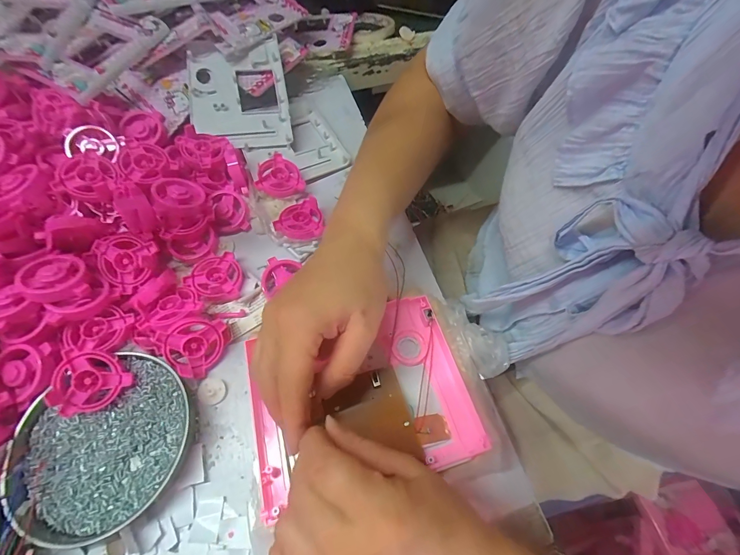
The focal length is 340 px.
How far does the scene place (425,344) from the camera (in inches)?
11.79

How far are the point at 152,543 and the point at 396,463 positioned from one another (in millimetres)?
208

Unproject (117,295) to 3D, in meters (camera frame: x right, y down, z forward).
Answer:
(-0.238, 0.017, 0.324)

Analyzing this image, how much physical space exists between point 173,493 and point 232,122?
1.316ft

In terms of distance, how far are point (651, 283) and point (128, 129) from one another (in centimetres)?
51.2

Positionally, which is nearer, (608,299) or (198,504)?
(608,299)

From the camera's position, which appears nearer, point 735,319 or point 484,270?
point 735,319

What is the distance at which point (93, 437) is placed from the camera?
11.31 inches

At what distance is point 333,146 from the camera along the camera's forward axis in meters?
0.445

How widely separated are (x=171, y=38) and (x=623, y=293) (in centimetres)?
53.6

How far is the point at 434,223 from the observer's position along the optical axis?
1.608 ft

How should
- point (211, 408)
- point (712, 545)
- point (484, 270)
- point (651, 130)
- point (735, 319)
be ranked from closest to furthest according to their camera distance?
point (735, 319), point (651, 130), point (211, 408), point (484, 270), point (712, 545)

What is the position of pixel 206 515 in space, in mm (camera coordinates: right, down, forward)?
(-127, 185, 267)

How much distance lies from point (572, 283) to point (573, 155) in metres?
0.084

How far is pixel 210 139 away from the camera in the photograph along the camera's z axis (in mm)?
405

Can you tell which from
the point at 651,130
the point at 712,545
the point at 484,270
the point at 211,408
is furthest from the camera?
the point at 712,545

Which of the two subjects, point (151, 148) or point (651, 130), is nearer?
point (651, 130)

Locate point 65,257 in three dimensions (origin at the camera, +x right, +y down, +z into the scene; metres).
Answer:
(-0.281, -0.019, 0.318)

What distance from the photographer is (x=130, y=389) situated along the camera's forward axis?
29.9 centimetres

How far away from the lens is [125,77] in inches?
16.60

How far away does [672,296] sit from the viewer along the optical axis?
0.179 metres

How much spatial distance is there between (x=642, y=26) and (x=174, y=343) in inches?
14.98

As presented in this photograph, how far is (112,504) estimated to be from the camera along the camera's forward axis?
0.874 feet
